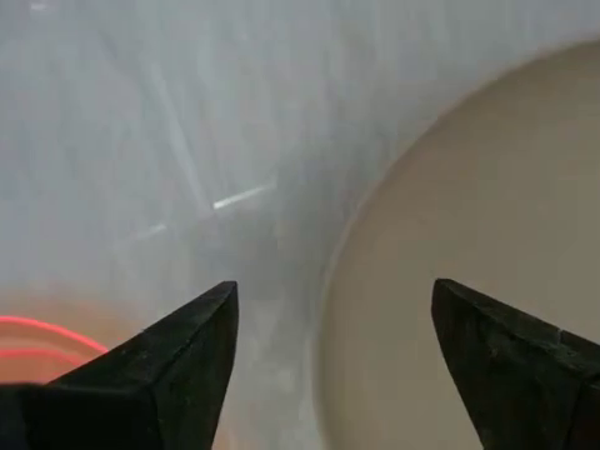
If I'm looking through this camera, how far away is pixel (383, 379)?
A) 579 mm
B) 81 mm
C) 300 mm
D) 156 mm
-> D
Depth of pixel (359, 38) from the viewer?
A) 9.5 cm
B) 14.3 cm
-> B
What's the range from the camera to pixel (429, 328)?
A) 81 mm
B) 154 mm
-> B
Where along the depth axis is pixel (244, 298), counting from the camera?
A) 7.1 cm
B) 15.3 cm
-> B
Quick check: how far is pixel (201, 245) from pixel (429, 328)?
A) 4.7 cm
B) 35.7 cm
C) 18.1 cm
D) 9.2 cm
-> D
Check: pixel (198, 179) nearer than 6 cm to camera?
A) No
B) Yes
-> A
